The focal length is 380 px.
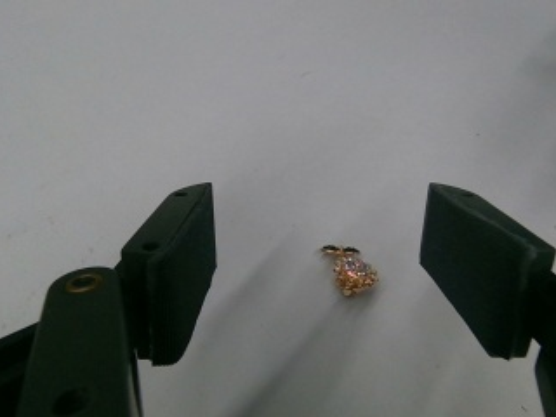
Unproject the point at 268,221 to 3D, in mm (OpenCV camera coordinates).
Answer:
(-3, 5, 133)

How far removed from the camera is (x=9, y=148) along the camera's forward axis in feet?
0.463

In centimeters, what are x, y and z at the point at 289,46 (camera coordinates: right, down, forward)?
(0.6, -8.1, 18.8)

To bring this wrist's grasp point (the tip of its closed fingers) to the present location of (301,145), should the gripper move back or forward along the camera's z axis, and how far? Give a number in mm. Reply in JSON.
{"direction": "forward", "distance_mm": 41}

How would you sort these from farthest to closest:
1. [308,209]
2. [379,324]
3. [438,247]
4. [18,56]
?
1. [18,56]
2. [308,209]
3. [379,324]
4. [438,247]

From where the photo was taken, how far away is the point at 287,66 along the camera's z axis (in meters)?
0.179

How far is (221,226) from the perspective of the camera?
0.427ft

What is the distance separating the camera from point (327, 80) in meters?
0.176

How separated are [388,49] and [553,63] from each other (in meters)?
0.096

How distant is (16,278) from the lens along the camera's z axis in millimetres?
115

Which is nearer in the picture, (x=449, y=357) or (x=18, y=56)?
(x=449, y=357)

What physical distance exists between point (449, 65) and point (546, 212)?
0.092m

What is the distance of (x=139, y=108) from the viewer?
15.7 cm

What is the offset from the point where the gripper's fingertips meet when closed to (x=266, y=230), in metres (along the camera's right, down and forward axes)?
(-0.019, 0.001, 0.019)

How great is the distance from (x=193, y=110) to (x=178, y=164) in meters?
0.029

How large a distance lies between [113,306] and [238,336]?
0.185ft

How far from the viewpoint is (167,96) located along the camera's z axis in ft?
0.530

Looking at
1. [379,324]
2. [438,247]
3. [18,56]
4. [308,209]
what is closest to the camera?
[438,247]

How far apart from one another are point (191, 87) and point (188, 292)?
0.113 m

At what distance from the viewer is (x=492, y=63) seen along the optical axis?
0.643 ft

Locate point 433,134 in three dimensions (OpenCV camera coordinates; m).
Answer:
(0.069, -0.033, 0.163)

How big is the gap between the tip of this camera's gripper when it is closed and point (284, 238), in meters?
0.022

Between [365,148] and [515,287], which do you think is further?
[365,148]

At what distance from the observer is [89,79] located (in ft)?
0.536

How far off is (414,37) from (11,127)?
196 mm

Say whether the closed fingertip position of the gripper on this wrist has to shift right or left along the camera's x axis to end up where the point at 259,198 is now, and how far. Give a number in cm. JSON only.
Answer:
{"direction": "left", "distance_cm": 2.2}

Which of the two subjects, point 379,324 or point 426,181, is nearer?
point 379,324
